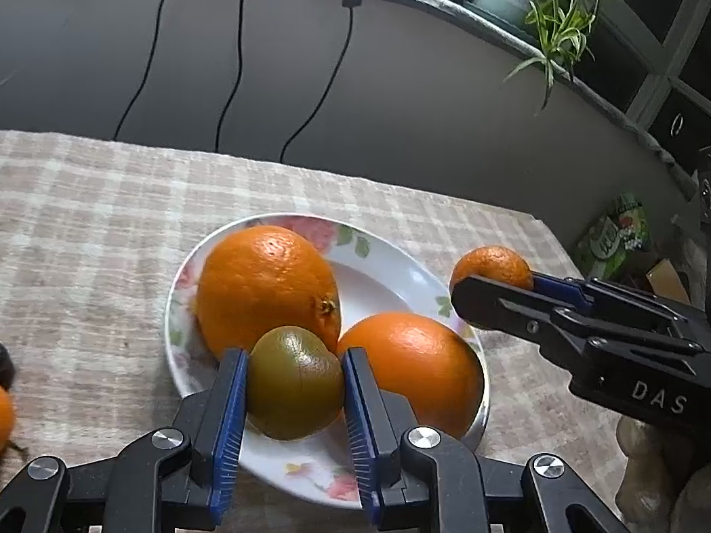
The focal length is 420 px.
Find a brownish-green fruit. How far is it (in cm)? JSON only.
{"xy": [294, 378], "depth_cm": 10.8}
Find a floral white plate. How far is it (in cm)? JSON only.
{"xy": [377, 277], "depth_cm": 26.5}
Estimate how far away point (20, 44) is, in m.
0.345
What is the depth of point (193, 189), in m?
0.303
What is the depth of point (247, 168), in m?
0.347
